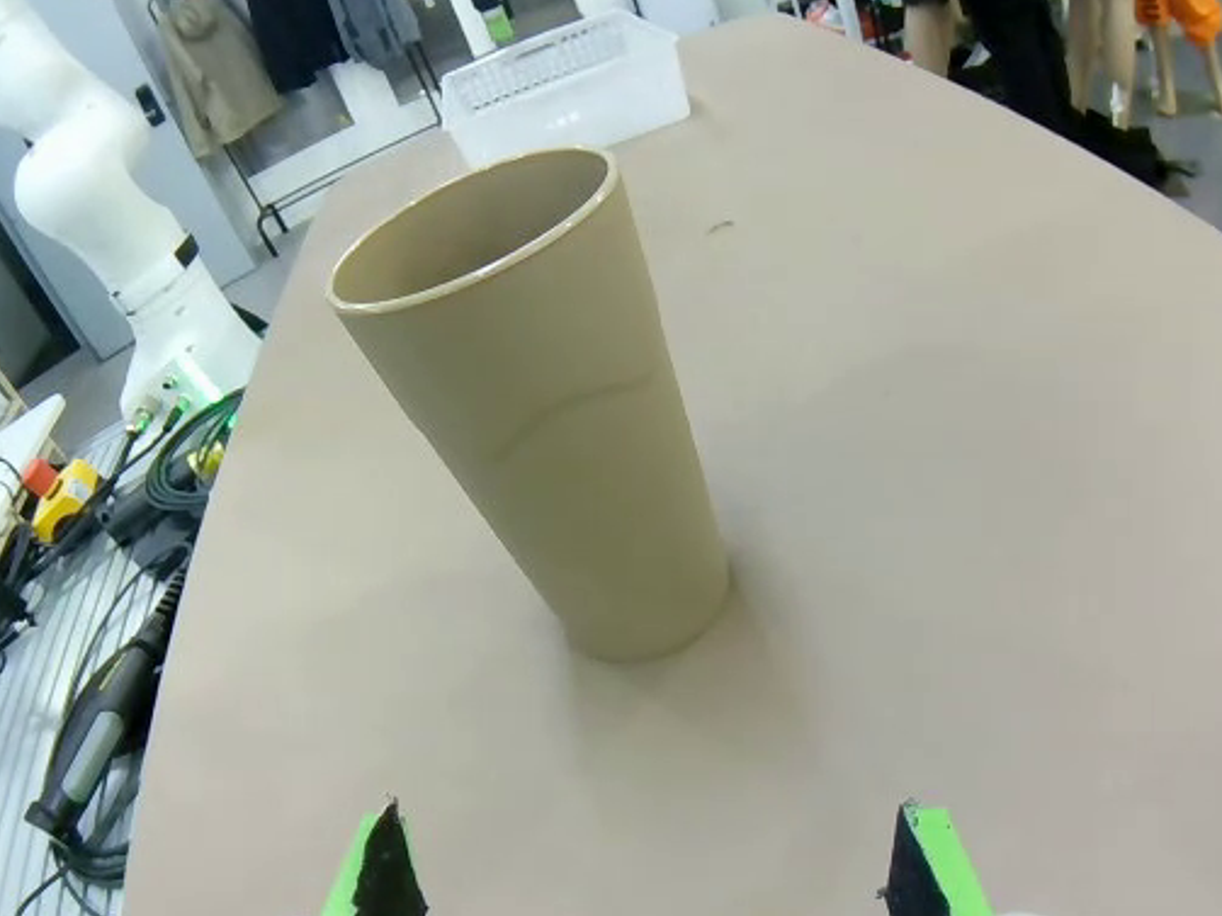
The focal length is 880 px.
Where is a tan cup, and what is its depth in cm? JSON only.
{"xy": [501, 307], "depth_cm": 19.8}
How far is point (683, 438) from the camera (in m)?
0.266
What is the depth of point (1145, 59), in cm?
241.4
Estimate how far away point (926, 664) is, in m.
0.276
